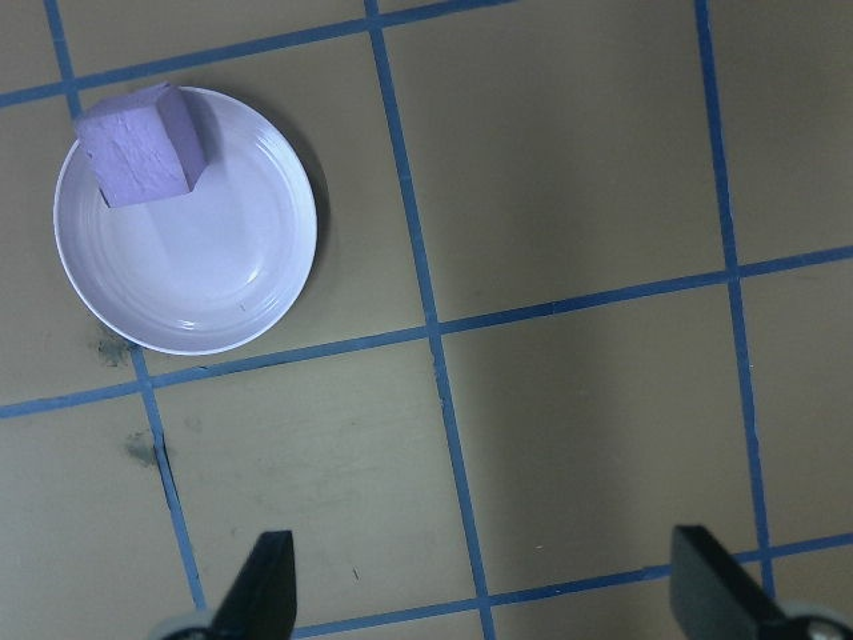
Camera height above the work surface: 0.490 meters
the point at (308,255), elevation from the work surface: 0.021 meters
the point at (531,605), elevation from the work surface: 0.000 meters
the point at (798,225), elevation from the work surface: 0.000 meters
